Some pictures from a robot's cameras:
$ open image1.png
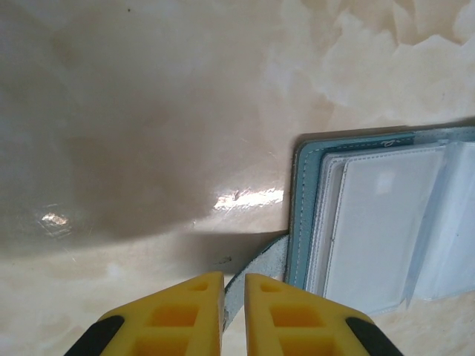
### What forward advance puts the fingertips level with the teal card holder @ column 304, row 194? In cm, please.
4 cm

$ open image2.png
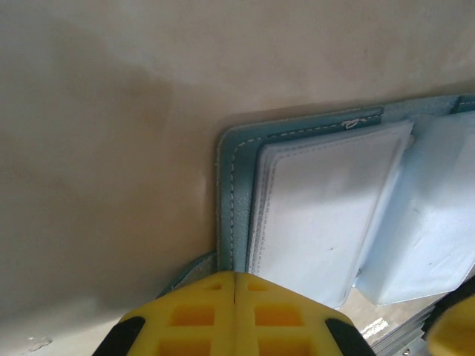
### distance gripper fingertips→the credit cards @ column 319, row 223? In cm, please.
3 cm

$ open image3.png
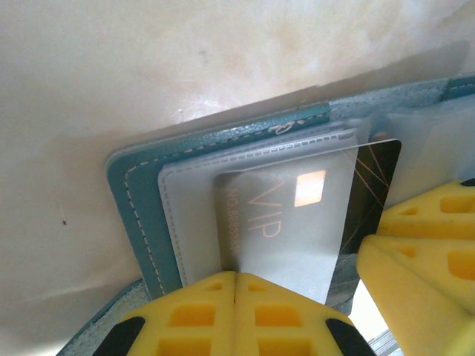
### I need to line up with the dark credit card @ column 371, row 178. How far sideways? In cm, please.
Right: 4 cm

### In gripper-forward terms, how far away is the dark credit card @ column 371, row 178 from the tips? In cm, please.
1 cm

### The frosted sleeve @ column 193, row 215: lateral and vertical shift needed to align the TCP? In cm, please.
Left: 1 cm / up: 3 cm

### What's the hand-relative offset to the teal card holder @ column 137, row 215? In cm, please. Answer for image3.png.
Left: 2 cm / up: 3 cm / back: 1 cm

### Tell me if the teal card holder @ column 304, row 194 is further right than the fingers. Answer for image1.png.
Yep

